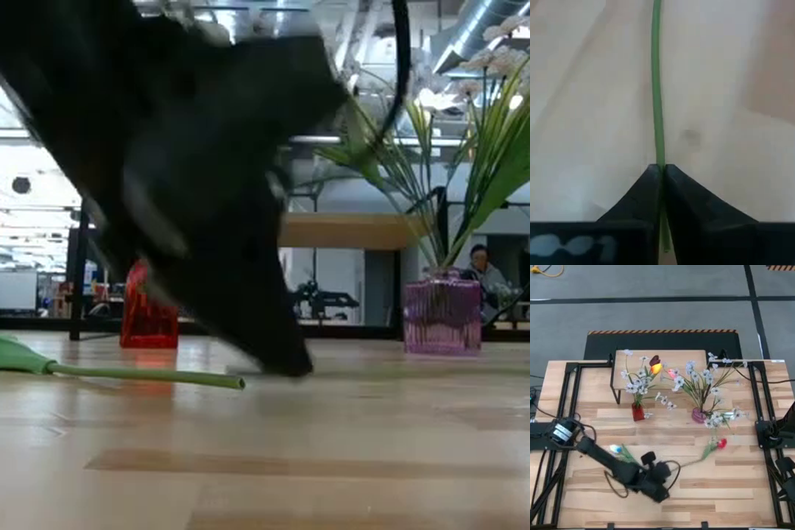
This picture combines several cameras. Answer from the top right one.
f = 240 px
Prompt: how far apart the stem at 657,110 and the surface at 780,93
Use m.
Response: 0.066 meters

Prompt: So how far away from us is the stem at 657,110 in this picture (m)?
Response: 0.126 meters

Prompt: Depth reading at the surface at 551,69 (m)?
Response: 0.133 meters

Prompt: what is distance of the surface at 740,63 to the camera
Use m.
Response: 0.138 meters

